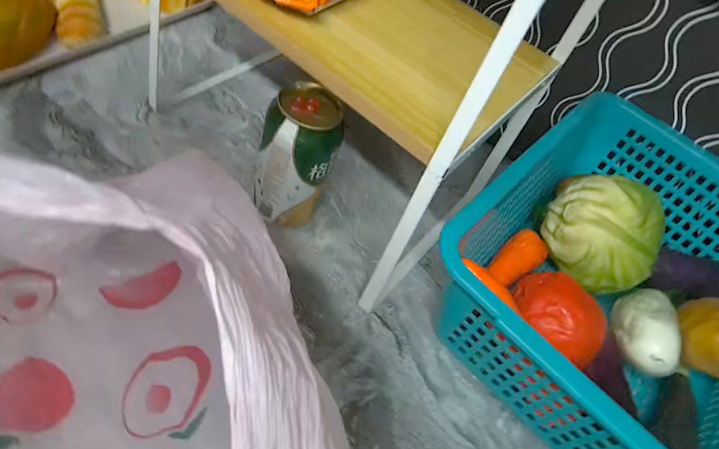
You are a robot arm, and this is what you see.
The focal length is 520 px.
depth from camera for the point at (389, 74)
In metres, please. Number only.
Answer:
0.369
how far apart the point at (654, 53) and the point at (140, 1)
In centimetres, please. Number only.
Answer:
56.8
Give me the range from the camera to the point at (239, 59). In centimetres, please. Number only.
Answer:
59.4
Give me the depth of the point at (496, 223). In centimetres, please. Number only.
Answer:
45.9
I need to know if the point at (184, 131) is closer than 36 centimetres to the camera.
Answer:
nope
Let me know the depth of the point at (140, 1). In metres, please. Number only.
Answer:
0.594
